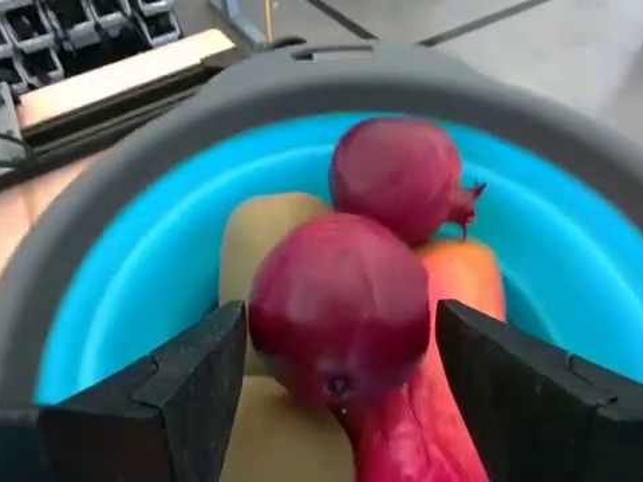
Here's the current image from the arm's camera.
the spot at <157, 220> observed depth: 15.5 centimetres
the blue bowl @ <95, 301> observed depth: 13.4 centimetres
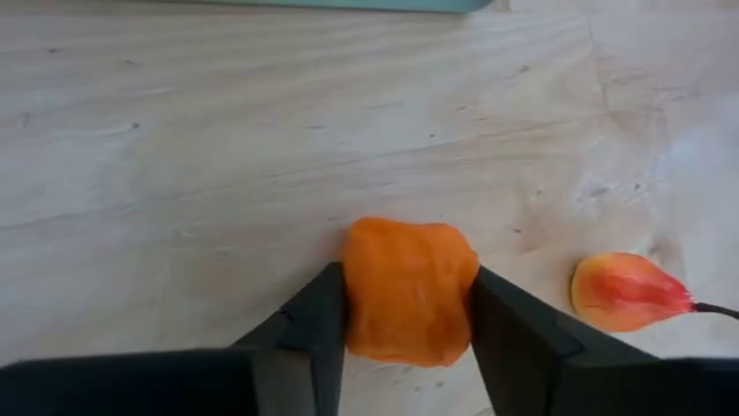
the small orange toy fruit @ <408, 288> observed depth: 9.3 centimetres
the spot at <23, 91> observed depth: 8.3 centimetres
